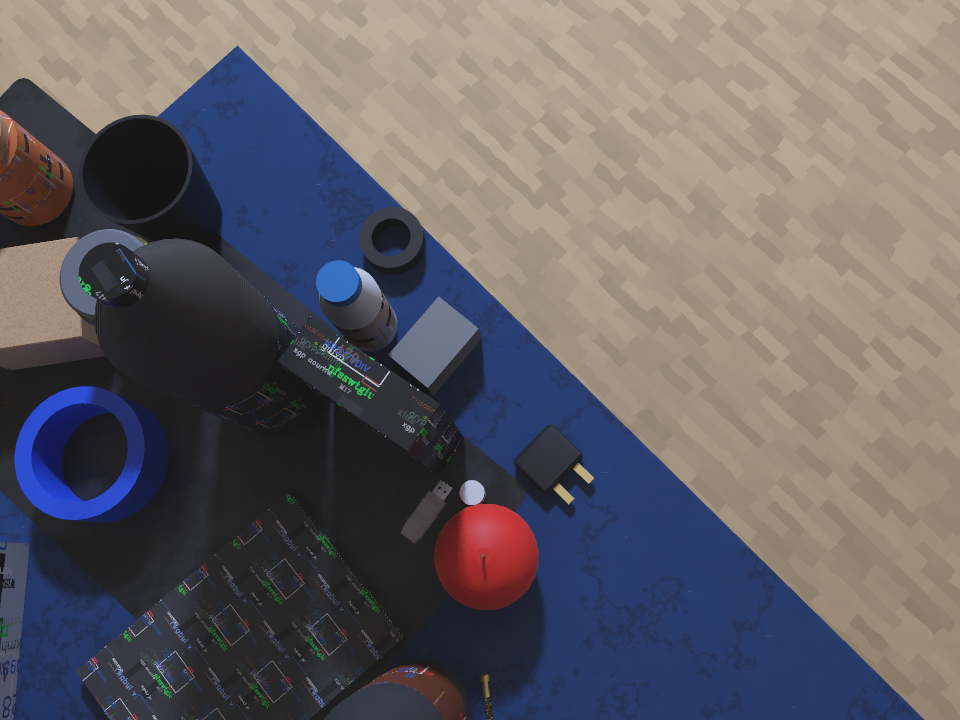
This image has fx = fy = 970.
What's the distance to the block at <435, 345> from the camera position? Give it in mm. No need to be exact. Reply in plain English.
Roughly 751 mm from the viewpoint.
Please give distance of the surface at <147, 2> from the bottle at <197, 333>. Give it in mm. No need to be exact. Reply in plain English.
approx 1446 mm
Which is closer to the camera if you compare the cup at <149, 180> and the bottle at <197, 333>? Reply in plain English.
The bottle is nearer.
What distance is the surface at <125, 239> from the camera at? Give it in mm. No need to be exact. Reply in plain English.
Approximately 681 mm.
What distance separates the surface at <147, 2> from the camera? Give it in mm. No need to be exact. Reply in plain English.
Its depth is about 1756 mm.
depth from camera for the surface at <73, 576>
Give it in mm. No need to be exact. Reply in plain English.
Roughly 769 mm from the viewpoint.
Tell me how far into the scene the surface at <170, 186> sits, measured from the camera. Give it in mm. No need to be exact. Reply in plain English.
That's 823 mm.
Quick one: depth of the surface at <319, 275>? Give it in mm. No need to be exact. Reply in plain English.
Roughly 672 mm from the viewpoint.
